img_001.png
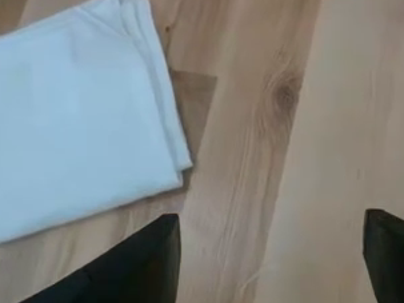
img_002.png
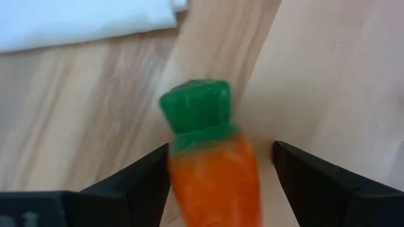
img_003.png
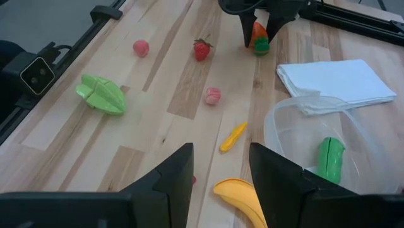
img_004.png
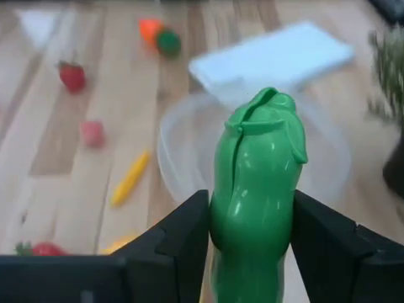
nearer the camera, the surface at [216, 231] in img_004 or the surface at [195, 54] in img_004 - the surface at [216, 231] in img_004
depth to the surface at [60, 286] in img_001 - 0.070 m
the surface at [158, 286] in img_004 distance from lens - 0.048 m
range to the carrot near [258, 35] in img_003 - 0.429 m
